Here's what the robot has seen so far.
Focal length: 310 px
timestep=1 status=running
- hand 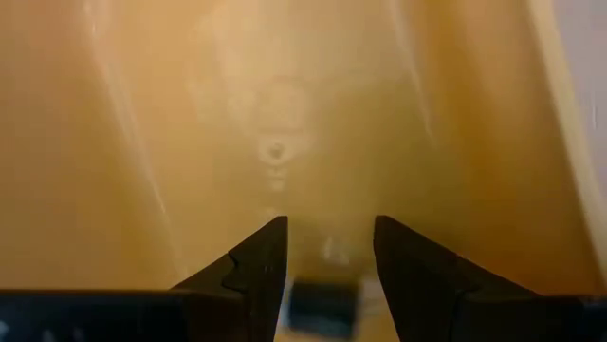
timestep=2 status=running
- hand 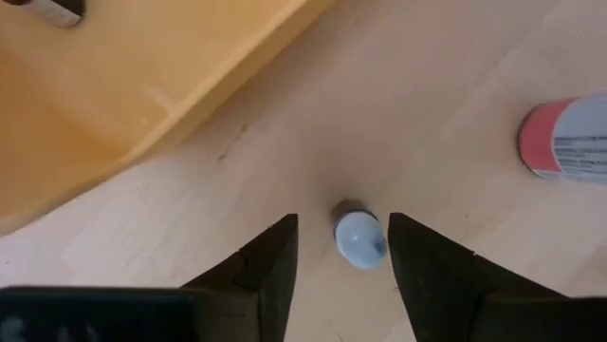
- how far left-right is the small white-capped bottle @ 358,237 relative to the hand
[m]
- right 0.008 m
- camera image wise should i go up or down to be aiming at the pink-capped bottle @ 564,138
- up
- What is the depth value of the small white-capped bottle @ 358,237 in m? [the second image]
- ~0.108 m
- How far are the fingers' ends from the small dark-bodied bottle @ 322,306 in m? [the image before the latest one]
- ~0.030 m
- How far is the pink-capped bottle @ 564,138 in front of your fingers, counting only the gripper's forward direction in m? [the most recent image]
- ~0.018 m
